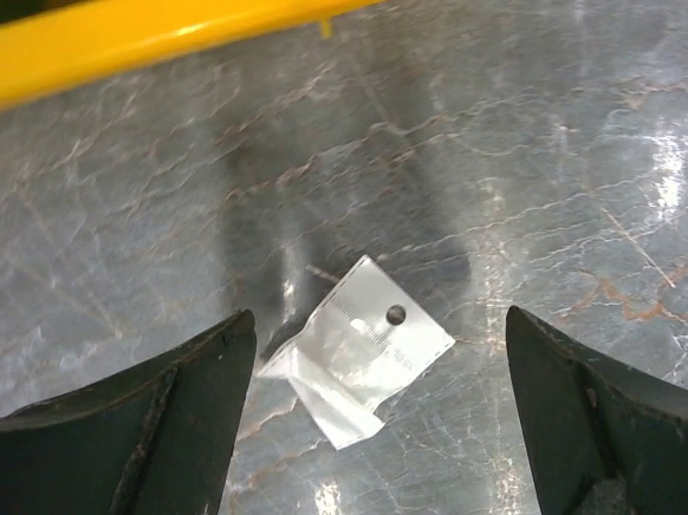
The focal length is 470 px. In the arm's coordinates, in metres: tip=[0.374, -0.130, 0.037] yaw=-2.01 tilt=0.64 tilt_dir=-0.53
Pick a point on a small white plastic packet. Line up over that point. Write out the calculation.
Small white plastic packet: pixel (369, 339)
Going straight down, the gripper lands at: (374, 299)
Gap right in the image ≈ -0.003 m
Gap up in the image ≈ -0.016 m
Image right, in the arm's axes = (cos(yaw), sin(yaw)) = (cos(-2.01), sin(-2.01)) = (-0.425, -0.905)
Image up, in the arm's axes = (-sin(yaw), cos(yaw)) = (0.905, -0.425)
Move = gap right × image right + gap up × image up = -0.003 × (-0.425, -0.905) + (-0.016) × (0.905, -0.425) = (-0.013, 0.010) m
New position = tip + move = (0.374, -0.130) + (-0.013, 0.010) = (0.361, -0.120) m
Distance to move = √((-0.013)² + 0.010²) = 0.016 m
Lined up to begin with (within 0.02 m)? 0.016 < 0.02, so yes
